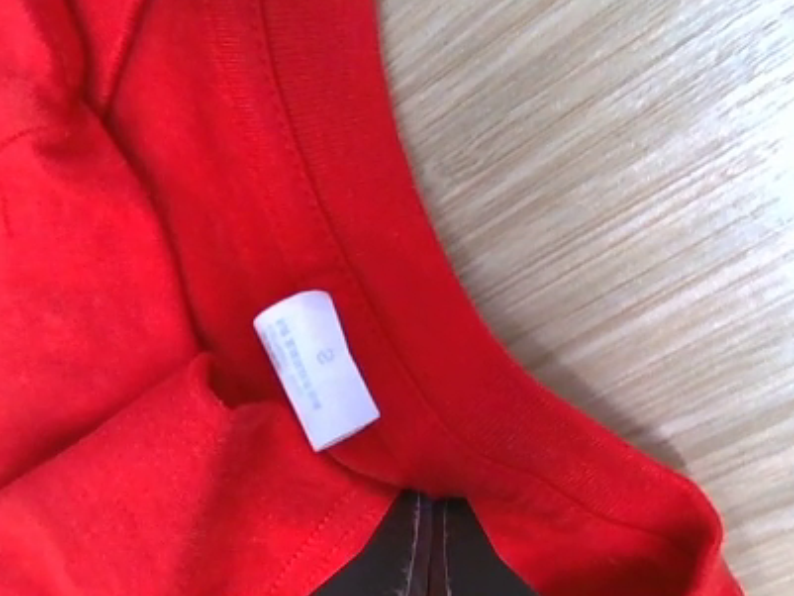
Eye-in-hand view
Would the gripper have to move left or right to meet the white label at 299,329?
Left.
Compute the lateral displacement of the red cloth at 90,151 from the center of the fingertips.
2.4 in to the left.
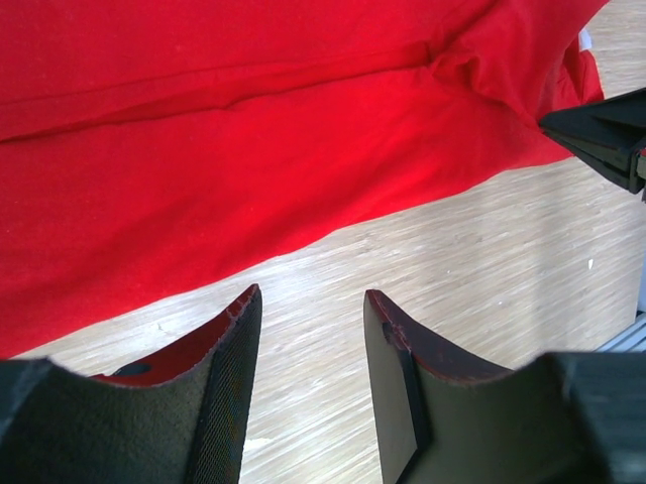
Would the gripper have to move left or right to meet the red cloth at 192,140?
Left.
